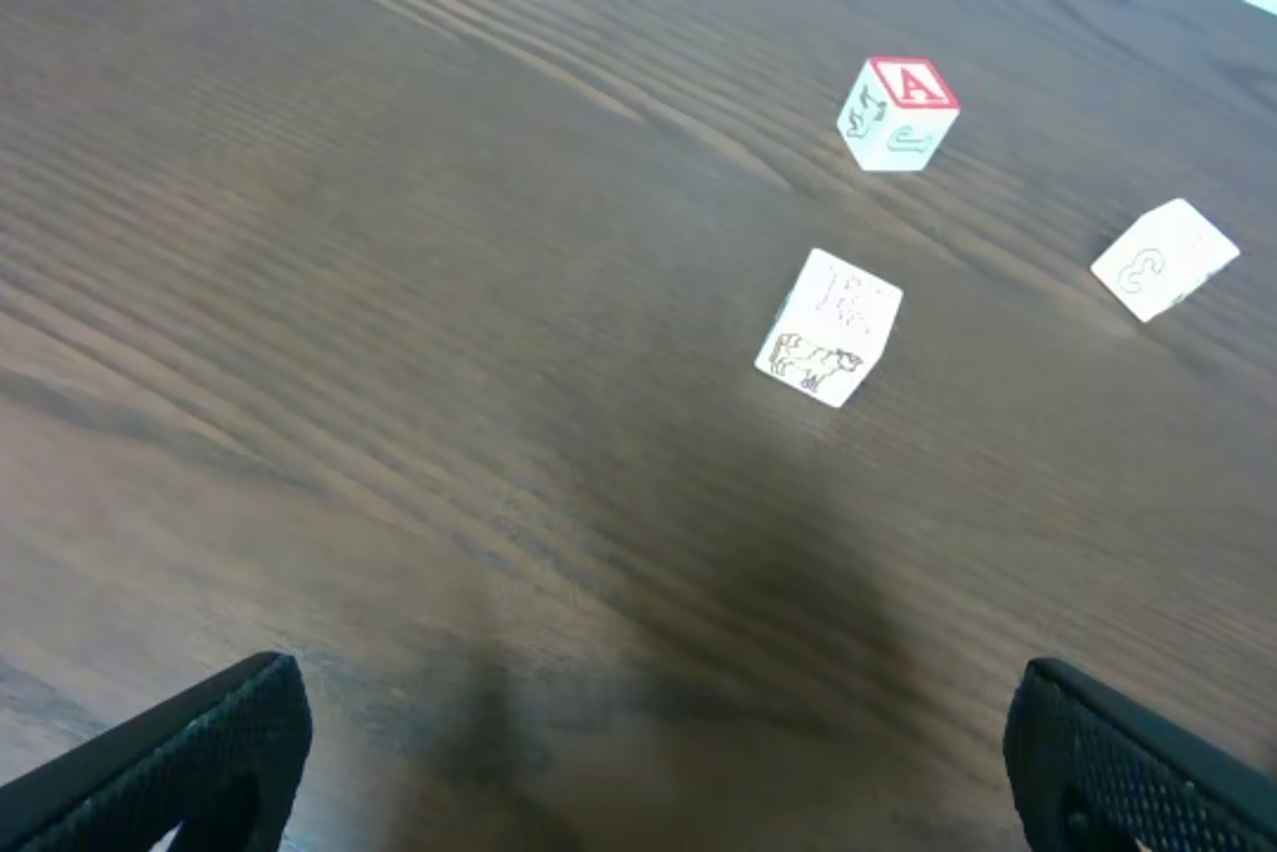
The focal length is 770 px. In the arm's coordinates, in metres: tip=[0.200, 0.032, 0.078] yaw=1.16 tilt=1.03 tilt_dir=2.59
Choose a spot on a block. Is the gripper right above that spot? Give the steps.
Block: pixel (899, 110)
Where the gripper would land: (555, 788)
Offset right in the picture ≈ 0.107 m
Offset up in the picture ≈ 0.225 m
Picture right, in the arm's axes = (cos(yaw), sin(yaw)) = (cos(1.16), sin(1.16)) = (0.399, 0.917)
Picture up, in the arm's axes = (-sin(yaw), cos(yaw)) = (-0.917, 0.399)
Move = offset right × picture right + offset up × picture up = 0.107 × (0.399, 0.917) + 0.225 × (-0.917, 0.399) = (-0.164, 0.188) m
Target = tip + move = (0.200, 0.032) + (-0.164, 0.188) = (0.036, 0.220) m
Length of the move = √((-0.164)² + 0.188²) = 0.249 m
Lined up (within 0.02 m)? 0.249 ≥ 0.02, so no
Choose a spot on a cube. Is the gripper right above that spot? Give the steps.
Cube: pixel (1174, 249)
Where the gripper would land: (555, 788)
Offset right in the picture ≈ 0.211 m
Offset up in the picture ≈ 0.182 m
Picture right, in the arm's axes = (cos(yaw), sin(yaw)) = (cos(1.16), sin(1.16)) = (0.399, 0.917)
Picture up, in the arm's axes = (-sin(yaw), cos(yaw)) = (-0.917, 0.399)
Move = offset right × picture right + offset up × picture up = 0.211 × (0.399, 0.917) + 0.182 × (-0.917, 0.399) = (-0.083, 0.266) m
Target = tip + move = (0.200, 0.032) + (-0.083, 0.266) = (0.117, 0.298) m
Length of the move = √((-0.083)² + 0.266²) = 0.279 m
Lined up (within 0.02 m)? 0.279 ≥ 0.02, so no
